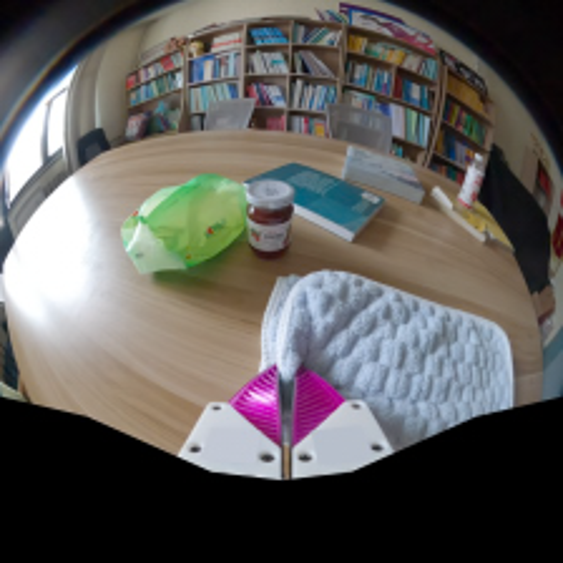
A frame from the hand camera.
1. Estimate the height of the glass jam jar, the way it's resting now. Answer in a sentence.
In this pose, the height of the glass jam jar is 90 millimetres.
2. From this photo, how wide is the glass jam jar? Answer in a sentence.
The true width of the glass jam jar is 47 millimetres.
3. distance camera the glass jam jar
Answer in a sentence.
Along the camera's viewing axis, the glass jam jar is 233 millimetres out.
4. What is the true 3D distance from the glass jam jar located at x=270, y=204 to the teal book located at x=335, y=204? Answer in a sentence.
A straight line from the glass jam jar located at x=270, y=204 to the teal book located at x=335, y=204 would be 173 millimetres long.
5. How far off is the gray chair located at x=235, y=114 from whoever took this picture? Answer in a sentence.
The depth of the gray chair located at x=235, y=114 is 1418 millimetres.
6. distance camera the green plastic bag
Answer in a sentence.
The depth of the green plastic bag is 252 millimetres.
